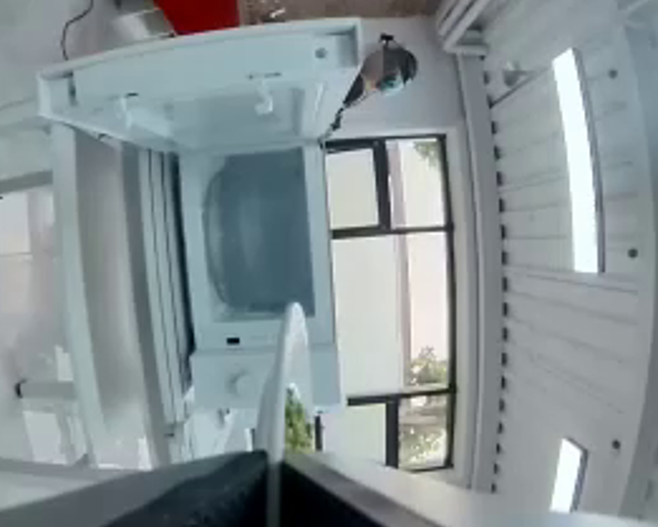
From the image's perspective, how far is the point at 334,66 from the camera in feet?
0.740

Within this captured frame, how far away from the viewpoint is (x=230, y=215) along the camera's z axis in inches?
21.97

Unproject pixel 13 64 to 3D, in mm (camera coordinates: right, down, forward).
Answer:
(-1034, -692, 927)

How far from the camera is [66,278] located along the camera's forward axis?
1.724 feet

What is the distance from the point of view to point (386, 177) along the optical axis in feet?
11.045

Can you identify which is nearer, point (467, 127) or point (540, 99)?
point (540, 99)

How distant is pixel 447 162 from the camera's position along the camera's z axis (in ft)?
11.139

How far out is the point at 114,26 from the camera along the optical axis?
5.383 feet

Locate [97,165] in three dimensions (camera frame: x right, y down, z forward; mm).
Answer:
(-428, -189, 615)

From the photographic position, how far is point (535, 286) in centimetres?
276.4

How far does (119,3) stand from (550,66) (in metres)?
2.718

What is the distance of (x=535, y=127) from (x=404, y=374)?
2309 mm

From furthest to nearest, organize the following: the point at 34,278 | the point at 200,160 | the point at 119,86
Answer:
the point at 34,278, the point at 200,160, the point at 119,86

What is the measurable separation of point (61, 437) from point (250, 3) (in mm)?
3150

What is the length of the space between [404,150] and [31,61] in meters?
2.929

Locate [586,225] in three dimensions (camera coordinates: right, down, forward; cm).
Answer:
(125.0, -18.2, 171.7)

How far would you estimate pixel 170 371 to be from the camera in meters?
0.481

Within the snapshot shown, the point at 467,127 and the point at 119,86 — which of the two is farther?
the point at 467,127

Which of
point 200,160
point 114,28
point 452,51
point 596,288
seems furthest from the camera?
point 452,51

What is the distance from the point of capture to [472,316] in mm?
3247

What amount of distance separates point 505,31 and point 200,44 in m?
3.370

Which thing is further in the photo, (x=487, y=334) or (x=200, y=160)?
(x=487, y=334)

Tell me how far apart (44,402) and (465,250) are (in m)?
3.158
